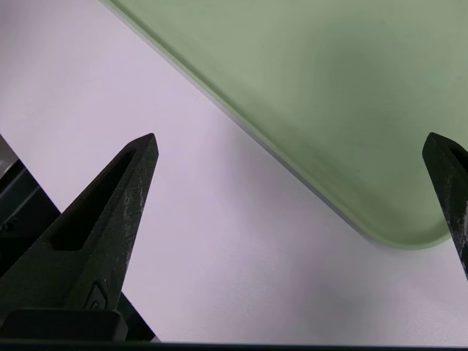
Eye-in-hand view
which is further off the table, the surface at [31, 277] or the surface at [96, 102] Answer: The surface at [31, 277]
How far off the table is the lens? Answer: Roughly 22.5cm
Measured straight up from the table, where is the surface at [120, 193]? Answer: Roughly 14.6cm
